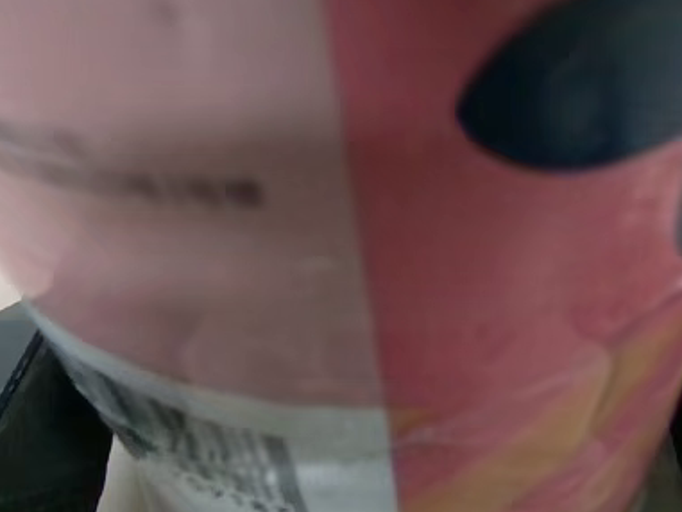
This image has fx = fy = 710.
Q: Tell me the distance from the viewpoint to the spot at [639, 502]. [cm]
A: 7.9cm
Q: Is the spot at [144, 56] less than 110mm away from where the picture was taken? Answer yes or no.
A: Yes
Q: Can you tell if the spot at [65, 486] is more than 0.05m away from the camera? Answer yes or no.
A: Yes
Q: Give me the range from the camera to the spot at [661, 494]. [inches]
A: 3.2in
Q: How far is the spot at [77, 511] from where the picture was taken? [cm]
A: 7.3cm
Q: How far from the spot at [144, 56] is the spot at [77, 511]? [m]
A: 0.048m
